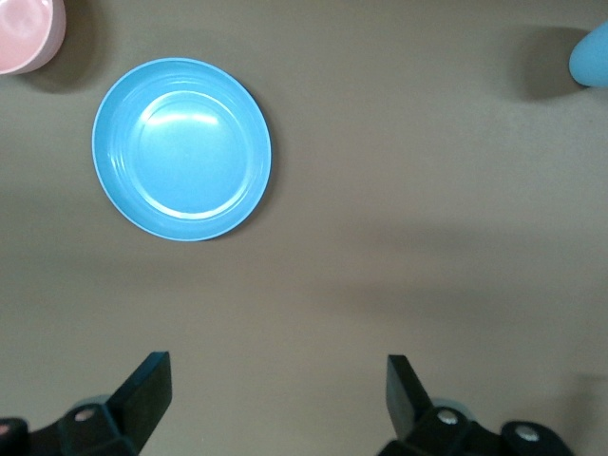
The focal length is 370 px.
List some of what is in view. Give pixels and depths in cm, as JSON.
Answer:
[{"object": "blue cup", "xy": [591, 53], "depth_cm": 36.7}, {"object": "pink bowl", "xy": [24, 33], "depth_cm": 39.2}, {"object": "blue plate", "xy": [181, 150], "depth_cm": 42.3}]

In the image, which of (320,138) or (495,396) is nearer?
(320,138)

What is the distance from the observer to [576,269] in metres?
0.454

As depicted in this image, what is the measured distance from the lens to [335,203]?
17.32 inches

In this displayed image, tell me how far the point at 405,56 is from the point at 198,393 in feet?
1.632

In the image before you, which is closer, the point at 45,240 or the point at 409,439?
the point at 409,439

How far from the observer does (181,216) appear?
1.435 feet

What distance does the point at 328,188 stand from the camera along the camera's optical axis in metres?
0.436

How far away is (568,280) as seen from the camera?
1.502ft

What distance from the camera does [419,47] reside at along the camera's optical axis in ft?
1.318

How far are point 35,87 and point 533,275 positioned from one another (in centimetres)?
63.3

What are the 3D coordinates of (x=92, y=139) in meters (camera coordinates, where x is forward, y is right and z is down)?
(0.401, -0.235, -0.099)

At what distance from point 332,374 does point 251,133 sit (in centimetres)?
32.6

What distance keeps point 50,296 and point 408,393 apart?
19.93 inches

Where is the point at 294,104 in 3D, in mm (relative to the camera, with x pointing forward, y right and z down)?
(416, -14, -142)

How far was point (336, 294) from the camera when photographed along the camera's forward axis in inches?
18.30

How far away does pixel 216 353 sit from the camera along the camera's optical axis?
48.5cm

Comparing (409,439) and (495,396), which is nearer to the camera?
(409,439)
